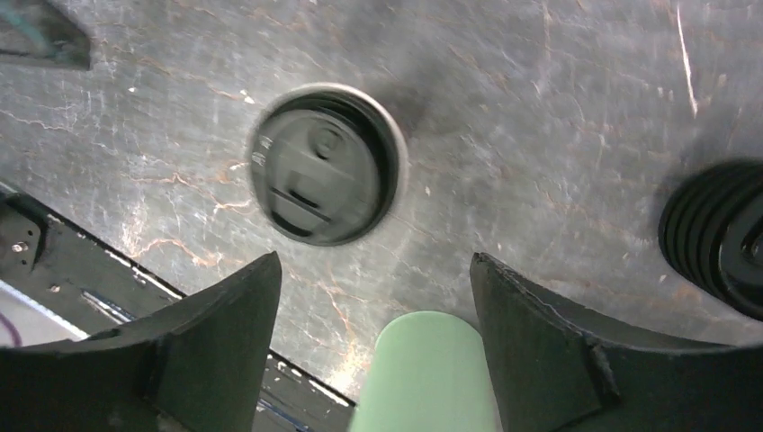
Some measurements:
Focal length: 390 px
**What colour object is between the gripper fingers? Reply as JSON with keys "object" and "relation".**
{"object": "pale green cup-like object", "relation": "between the gripper fingers"}

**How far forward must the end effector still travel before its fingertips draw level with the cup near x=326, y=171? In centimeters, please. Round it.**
6

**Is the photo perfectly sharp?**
No, the photo is somewhat blurry.

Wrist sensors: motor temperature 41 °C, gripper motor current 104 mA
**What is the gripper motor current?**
104 mA

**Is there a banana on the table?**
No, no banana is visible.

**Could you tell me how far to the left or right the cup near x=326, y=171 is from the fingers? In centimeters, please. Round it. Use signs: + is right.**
-3

